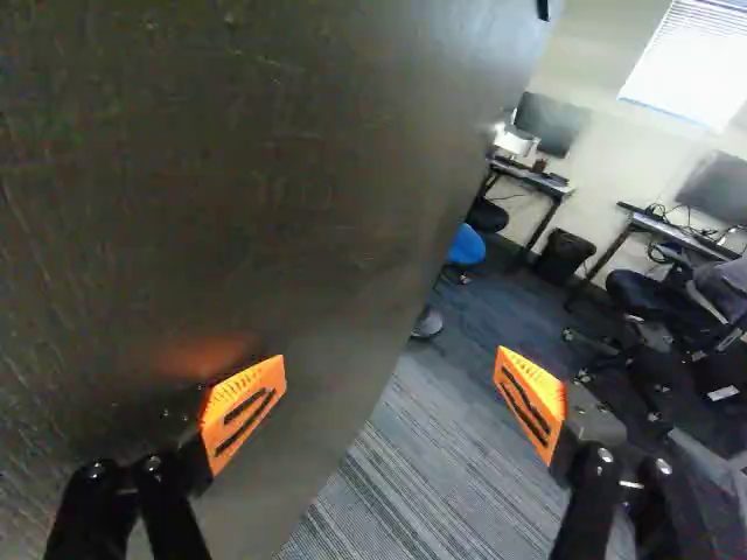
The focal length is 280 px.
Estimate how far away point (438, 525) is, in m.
0.840
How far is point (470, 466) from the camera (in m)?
1.010
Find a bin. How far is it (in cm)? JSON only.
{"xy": [566, 251], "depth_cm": 236.6}
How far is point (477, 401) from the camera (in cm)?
124.5
